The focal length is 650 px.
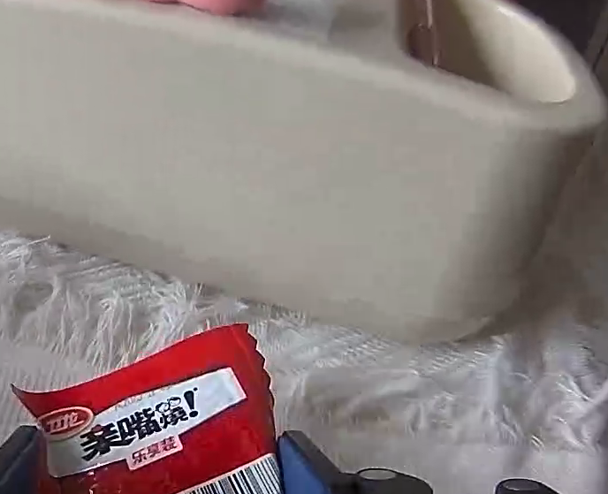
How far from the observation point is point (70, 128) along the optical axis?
7.20 inches

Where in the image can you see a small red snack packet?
(157, 476)

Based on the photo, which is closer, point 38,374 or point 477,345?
point 38,374

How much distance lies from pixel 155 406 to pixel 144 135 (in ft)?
0.275

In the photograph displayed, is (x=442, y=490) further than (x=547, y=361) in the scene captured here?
No

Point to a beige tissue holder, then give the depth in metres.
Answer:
(221, 149), 0.182 metres

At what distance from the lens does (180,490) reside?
0.119m

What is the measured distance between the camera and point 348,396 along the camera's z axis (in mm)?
208

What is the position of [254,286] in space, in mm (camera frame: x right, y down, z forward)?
(-16, 13, 215)

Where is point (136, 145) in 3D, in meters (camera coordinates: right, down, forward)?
(-0.047, -0.030, 0.184)

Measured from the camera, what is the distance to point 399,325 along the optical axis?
21.8 cm

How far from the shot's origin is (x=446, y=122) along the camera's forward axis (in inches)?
6.64

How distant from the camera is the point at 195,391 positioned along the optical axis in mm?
136

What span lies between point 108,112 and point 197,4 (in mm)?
41

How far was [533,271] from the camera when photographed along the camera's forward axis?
274 millimetres

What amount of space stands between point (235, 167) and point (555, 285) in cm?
16.0

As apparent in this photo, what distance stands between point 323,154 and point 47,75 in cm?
8.0

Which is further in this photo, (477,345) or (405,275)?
(477,345)

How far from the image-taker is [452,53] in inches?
9.62
